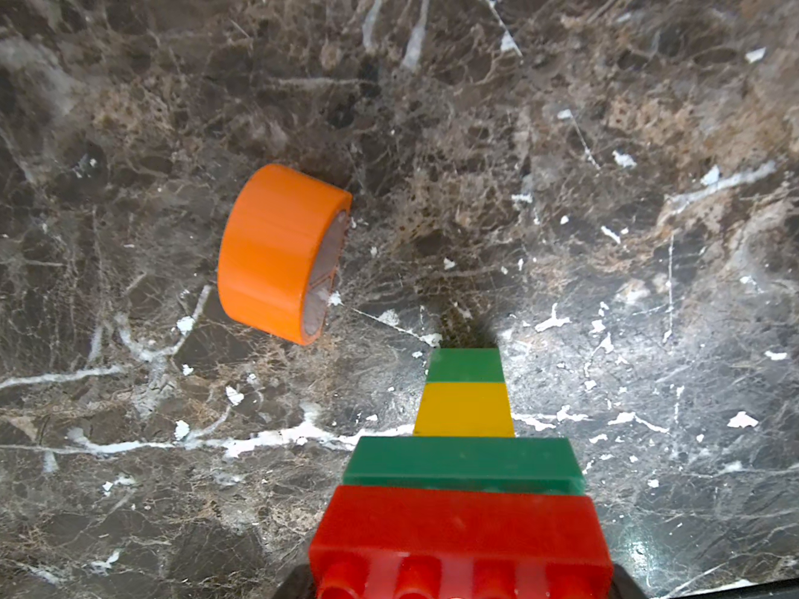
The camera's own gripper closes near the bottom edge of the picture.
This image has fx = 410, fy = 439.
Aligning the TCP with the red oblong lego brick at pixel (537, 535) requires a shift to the right.
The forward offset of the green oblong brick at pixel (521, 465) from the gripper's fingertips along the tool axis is 22 millimetres.
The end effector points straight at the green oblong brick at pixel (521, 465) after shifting 18 millimetres to the right and 16 millimetres up.
